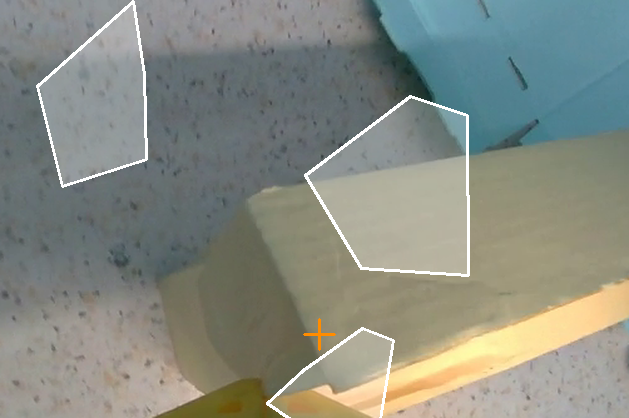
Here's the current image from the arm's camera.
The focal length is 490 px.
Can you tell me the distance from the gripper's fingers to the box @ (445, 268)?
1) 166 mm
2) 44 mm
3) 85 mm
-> 2
